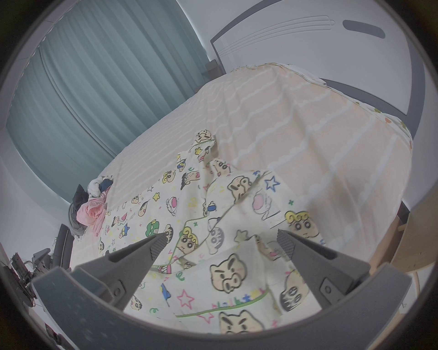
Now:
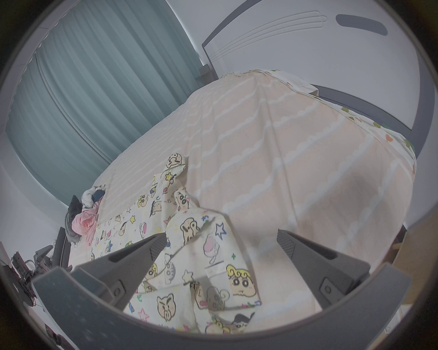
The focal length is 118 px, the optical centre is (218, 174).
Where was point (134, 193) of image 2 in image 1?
[153, 174]
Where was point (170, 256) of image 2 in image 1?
[217, 219]
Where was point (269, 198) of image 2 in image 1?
[307, 156]
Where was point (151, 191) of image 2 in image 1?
[178, 166]
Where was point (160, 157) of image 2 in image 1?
[179, 140]
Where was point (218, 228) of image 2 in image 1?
[268, 182]
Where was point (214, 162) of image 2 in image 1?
[248, 135]
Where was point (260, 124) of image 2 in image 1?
[286, 104]
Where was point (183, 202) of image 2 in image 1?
[223, 168]
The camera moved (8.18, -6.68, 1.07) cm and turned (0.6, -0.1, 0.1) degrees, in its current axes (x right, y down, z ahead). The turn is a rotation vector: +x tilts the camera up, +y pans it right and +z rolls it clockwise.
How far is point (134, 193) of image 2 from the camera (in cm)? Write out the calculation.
In image 1: (153, 174)
Lens distortion: too large to triangulate
Depth by eye ≈ 38.5 cm
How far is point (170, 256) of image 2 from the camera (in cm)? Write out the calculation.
In image 1: (217, 219)
Lens distortion: too large to triangulate
Depth by eye ≈ 17.0 cm
